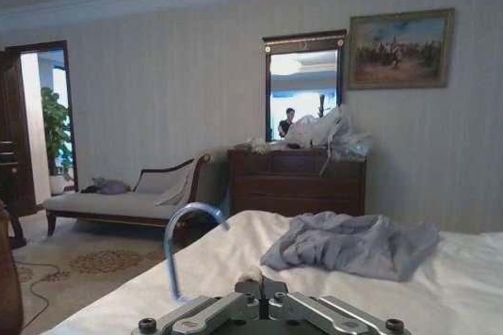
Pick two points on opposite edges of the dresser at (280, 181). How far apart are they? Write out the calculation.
Physical size ≈ 113.2 cm
Opposite edges: (230, 180), (365, 183)
Size in the image = √((365 − 230)² + (183 − 180)²) = 135 px
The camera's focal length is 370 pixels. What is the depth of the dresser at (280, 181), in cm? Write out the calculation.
Distance from the camera = focal length × physical size / size in the image = 370 × 113.2 / 135 = 310.3 cm
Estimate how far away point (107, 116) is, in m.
4.172
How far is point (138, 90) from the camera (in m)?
3.997
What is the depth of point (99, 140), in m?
4.265
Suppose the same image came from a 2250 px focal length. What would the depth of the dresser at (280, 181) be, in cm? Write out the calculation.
Distance from the camera = focal length × physical size / size in the image = 2250 × 113.2 / 135 = 1886.7 cm
